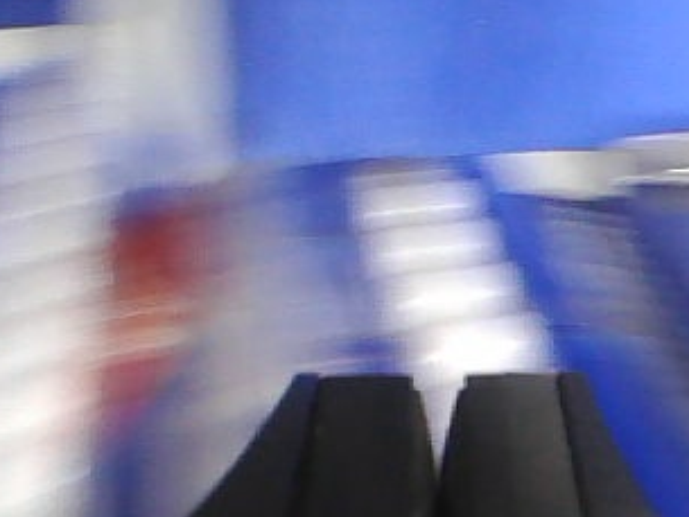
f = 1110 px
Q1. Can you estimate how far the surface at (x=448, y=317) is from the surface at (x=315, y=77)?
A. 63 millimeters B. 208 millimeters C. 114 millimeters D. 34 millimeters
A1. C

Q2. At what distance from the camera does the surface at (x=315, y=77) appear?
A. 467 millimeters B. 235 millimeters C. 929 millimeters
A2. A

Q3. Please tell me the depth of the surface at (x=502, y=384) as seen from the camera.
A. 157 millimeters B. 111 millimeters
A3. B

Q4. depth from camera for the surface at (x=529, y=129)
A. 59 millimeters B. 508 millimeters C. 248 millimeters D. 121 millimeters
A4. B

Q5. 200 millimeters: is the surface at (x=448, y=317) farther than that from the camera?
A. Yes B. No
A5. A

